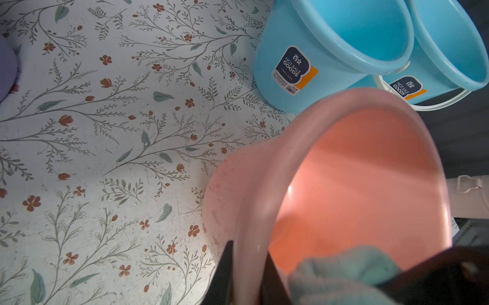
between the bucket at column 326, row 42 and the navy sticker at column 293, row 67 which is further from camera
The navy sticker
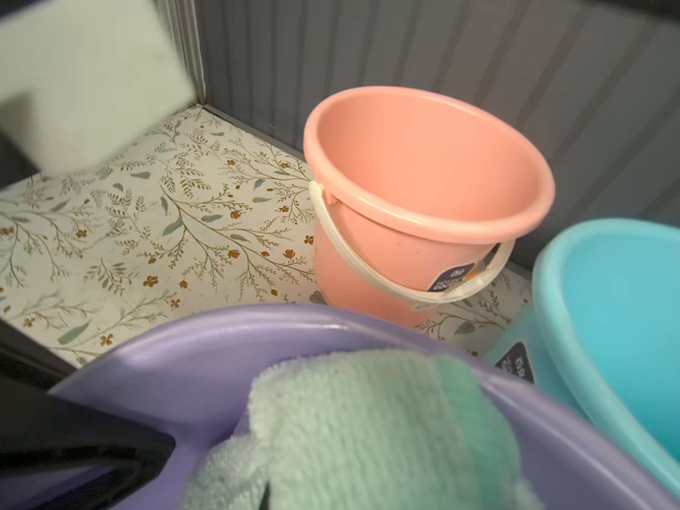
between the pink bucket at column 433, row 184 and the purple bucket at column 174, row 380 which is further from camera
The pink bucket
